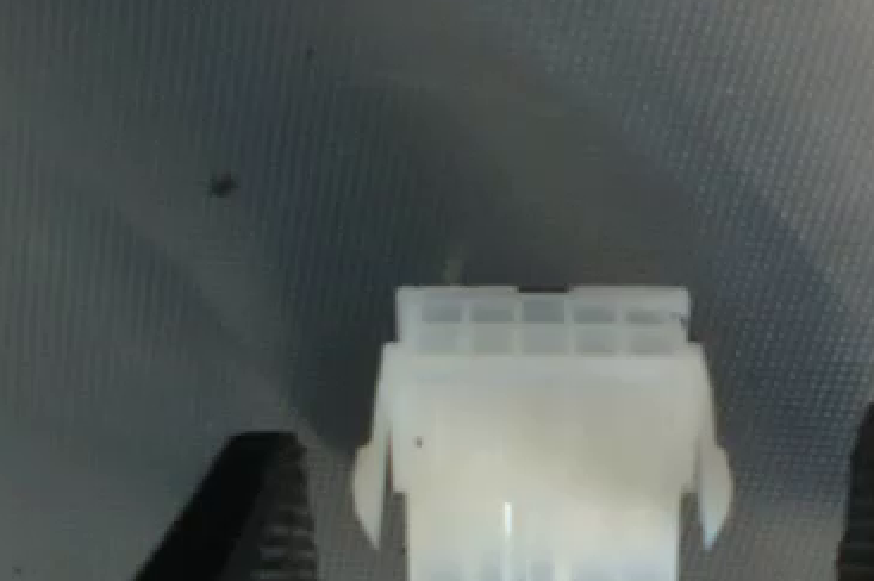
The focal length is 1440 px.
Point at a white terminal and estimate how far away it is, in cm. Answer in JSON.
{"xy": [541, 429], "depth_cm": 10.9}
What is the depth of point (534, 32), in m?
0.105
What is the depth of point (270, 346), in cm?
11.6
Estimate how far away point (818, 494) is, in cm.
12.4
